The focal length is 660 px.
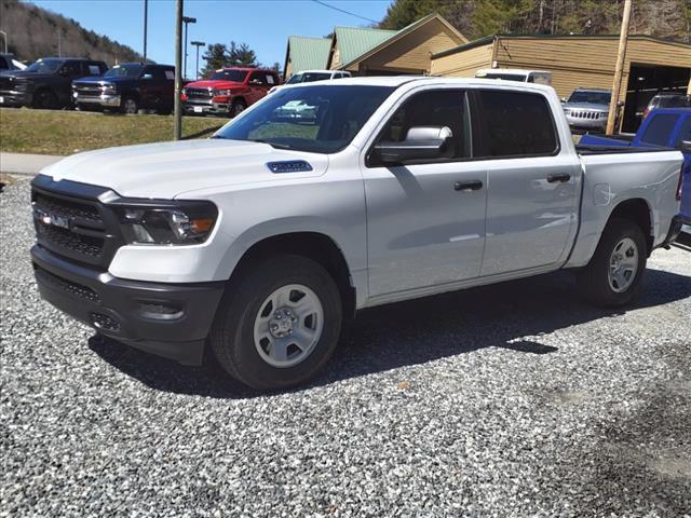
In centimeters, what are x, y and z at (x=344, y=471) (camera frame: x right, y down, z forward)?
(0, 101, 313)

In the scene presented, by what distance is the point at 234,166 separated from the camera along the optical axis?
3703 mm

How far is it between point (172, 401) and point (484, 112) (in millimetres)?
2922

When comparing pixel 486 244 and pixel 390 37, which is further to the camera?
pixel 390 37

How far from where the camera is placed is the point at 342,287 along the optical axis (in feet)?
13.7

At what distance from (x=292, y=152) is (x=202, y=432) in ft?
5.78

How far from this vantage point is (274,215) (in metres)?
3.64

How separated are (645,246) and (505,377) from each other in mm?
2552

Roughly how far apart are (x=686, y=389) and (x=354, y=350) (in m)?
2.20

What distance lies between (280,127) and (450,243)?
143 centimetres

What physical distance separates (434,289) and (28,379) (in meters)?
2.63

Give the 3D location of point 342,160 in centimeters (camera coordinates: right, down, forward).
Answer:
(-2, -60, 399)

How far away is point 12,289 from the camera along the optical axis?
579 cm

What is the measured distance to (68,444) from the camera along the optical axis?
10.7ft

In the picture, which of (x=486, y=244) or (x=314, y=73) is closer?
(x=486, y=244)

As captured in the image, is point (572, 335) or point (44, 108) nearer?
point (572, 335)

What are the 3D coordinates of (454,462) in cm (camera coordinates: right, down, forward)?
(53, 100, 325)

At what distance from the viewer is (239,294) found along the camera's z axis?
3.63 metres

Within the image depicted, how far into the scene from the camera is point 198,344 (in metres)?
3.56

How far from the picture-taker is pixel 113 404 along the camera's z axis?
371 cm

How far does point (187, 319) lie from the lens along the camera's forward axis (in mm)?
3453

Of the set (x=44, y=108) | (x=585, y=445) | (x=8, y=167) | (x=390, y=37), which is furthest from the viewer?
(x=390, y=37)

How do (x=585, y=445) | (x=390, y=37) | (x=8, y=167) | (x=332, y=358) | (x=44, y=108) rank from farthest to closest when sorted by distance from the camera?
(x=390, y=37), (x=44, y=108), (x=8, y=167), (x=332, y=358), (x=585, y=445)
